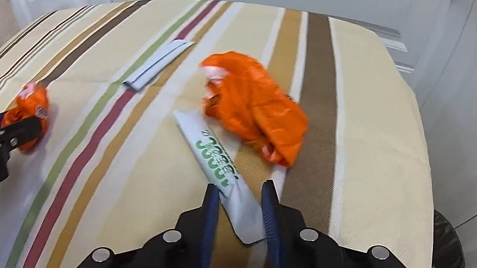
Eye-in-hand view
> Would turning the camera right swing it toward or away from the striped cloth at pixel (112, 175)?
Away from
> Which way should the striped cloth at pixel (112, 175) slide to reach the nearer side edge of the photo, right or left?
Left
